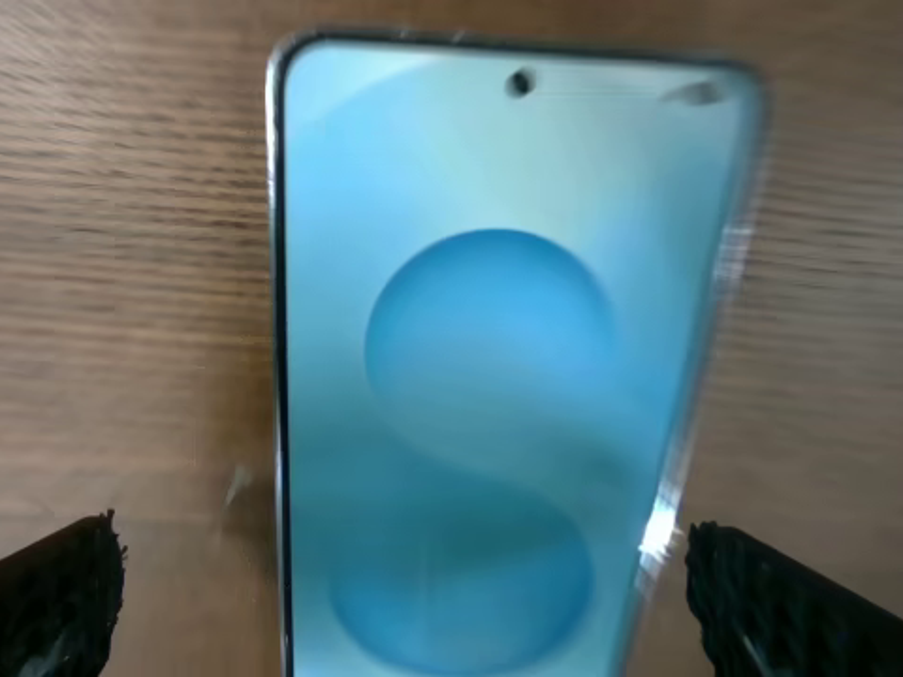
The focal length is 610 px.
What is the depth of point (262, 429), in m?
0.114
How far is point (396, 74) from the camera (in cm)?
8.4
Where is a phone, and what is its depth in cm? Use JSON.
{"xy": [510, 185], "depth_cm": 9.0}
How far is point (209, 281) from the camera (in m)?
0.103
